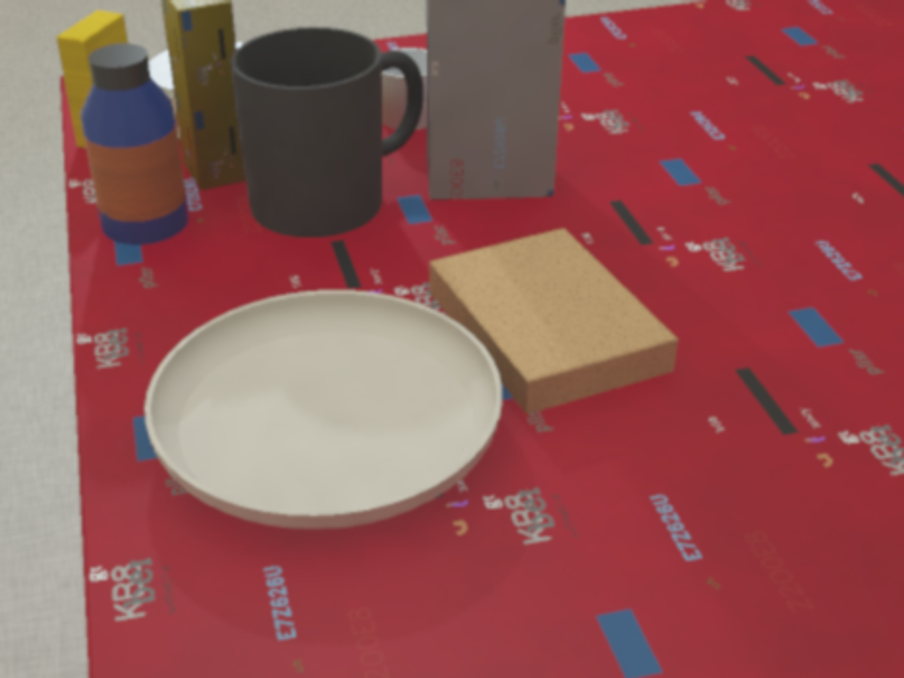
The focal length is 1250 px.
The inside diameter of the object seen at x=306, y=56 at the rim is 8 cm.
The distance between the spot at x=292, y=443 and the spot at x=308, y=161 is 18 cm.
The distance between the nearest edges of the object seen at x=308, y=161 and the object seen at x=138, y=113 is 3 cm.
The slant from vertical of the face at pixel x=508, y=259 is 90 deg.
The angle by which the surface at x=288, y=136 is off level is 89 deg.
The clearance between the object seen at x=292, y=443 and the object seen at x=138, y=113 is 11 cm.
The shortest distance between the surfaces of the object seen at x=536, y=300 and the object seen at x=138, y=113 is 15 cm.
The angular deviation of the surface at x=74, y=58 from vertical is 0 deg.
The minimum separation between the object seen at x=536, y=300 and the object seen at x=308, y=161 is 7 cm.
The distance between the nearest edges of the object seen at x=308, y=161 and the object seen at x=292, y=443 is 8 cm.
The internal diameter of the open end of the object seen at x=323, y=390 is 15 cm.
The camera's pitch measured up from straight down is 54 deg.
